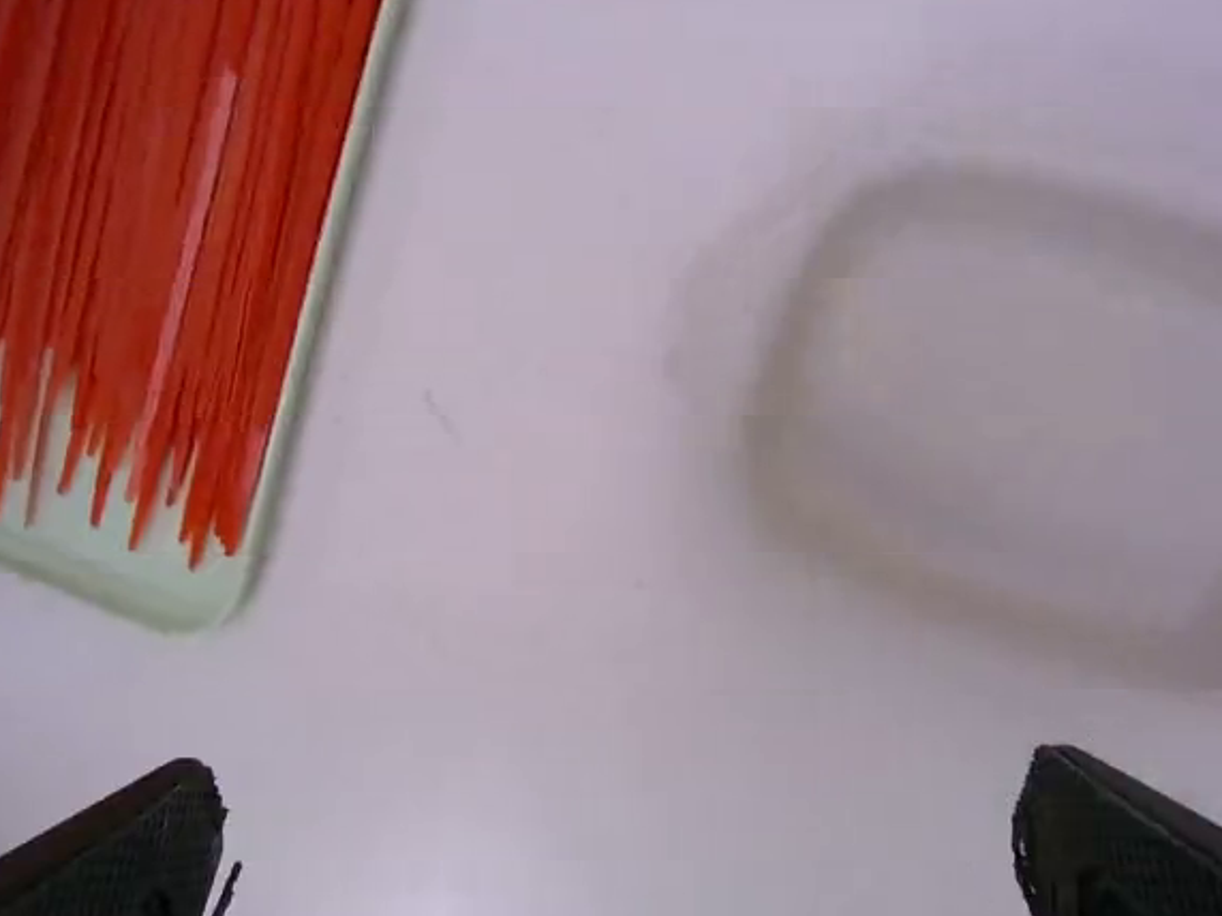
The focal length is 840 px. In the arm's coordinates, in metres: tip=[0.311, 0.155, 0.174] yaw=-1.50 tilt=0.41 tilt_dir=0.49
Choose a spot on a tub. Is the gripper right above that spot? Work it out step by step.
Tub: at (1021, 420)
Spot straight below the gripper: (727, 543)
Error right in the image ≈ 0.097 m
Error up in the image ≈ 0.042 m
Image right, in the arm's axes = (cos(yaw), sin(yaw)) = (cos(-1.50), sin(-1.50)) = (0.071, -0.997)
Image up, in the arm's axes = (-sin(yaw), cos(yaw)) = (0.997, 0.071)
Move = error right * image right + error up * image up = 0.097 * (0.071, -0.997) + 0.042 * (0.997, 0.071) = (0.049, -0.094) m
Target = tip + move = (0.311, 0.155) + (0.049, -0.094) = (0.360, 0.061) m
Length of the move = sqrt(0.049^2 + (-0.094)^2) = 0.106 m
Lined up (within 0.02 m)? 0.106 >= 0.02, so no
